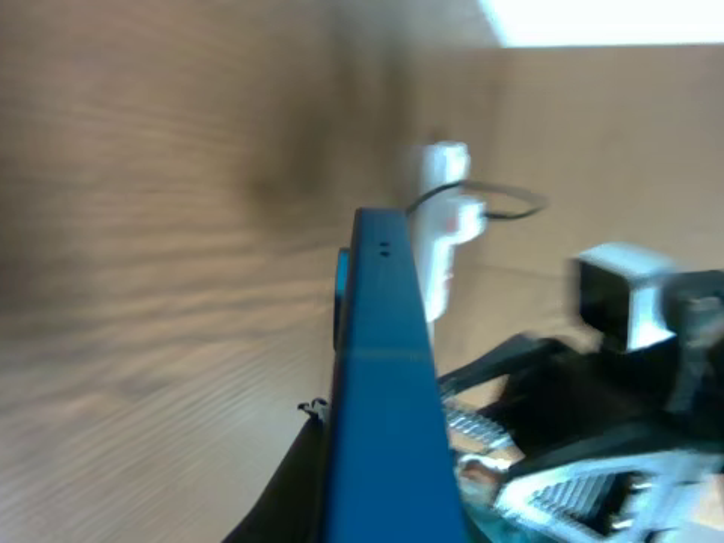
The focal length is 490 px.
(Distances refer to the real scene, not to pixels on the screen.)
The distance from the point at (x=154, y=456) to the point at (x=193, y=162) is 13.9 centimeters.
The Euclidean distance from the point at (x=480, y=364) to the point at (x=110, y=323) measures 17.4 centimeters.
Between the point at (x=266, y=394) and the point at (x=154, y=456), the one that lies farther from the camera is the point at (x=266, y=394).
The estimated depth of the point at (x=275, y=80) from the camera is 26.9 centimeters.
